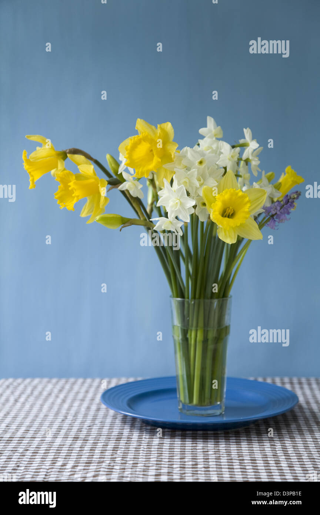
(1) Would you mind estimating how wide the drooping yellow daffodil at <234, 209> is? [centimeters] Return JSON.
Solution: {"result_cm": 8.2}
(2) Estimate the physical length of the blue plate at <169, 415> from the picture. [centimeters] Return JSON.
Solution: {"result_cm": 28.4}
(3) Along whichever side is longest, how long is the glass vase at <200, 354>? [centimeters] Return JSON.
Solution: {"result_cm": 16.0}
